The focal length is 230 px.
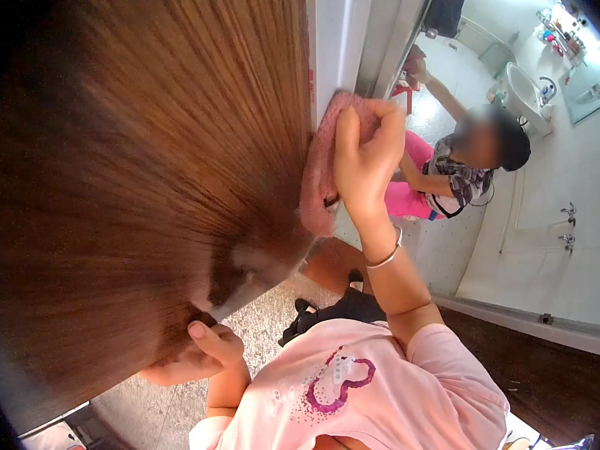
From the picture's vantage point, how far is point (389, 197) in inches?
48.51

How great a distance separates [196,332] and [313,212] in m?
0.193

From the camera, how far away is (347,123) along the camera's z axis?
193 mm

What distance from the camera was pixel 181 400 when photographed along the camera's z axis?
1370 mm

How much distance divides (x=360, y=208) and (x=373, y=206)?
1.5 centimetres

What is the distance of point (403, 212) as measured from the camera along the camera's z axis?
1.267 m

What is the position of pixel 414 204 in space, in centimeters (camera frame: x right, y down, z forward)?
(63.7, -12.0, 118.6)

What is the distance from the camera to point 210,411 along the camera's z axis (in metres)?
0.298

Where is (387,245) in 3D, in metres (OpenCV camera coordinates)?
(0.104, 0.024, 0.261)

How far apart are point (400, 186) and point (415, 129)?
771 millimetres

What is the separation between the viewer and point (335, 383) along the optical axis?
8.59 inches

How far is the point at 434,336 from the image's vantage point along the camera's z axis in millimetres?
221

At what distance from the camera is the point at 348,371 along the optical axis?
227 millimetres

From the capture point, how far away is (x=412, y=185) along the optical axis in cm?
110.6

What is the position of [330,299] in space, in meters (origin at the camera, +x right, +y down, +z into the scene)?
(0.193, 0.477, 1.432)
